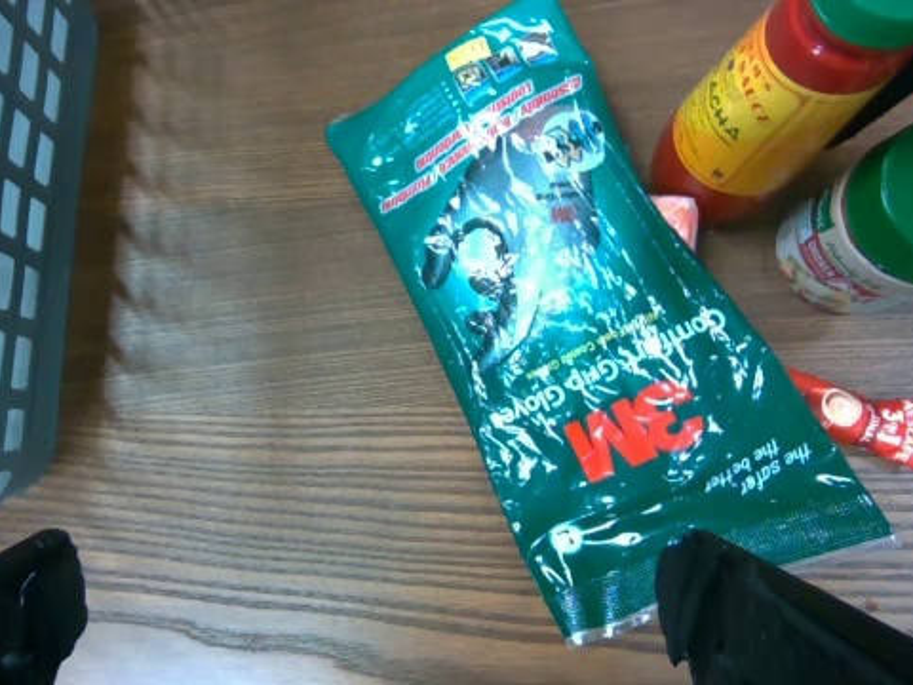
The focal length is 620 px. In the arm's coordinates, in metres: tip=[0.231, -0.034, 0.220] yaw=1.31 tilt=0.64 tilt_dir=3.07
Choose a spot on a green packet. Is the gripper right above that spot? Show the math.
Green packet: at (651, 436)
Where the gripper would land: (440, 485)
Offset right in the picture ≈ 0.095 m
Offset up in the picture ≈ 0.024 m
Picture right, in the arm's axes = (cos(yaw), sin(yaw)) = (cos(1.31), sin(1.31)) = (0.258, 0.966)
Picture up, in the arm's axes = (-sin(yaw), cos(yaw)) = (-0.966, 0.258)
Move = offset right * picture right + offset up * picture up = 0.095 * (0.258, 0.966) + 0.024 * (-0.966, 0.258) = (0.001, 0.098) m
Goal = tip + move = (0.231, -0.034) + (0.001, 0.098) = (0.232, 0.064) m
Distance to move = sqrt(0.001^2 + 0.098^2) = 0.098 m
Lined up (within 0.02 m)? 0.098 >= 0.02, so no
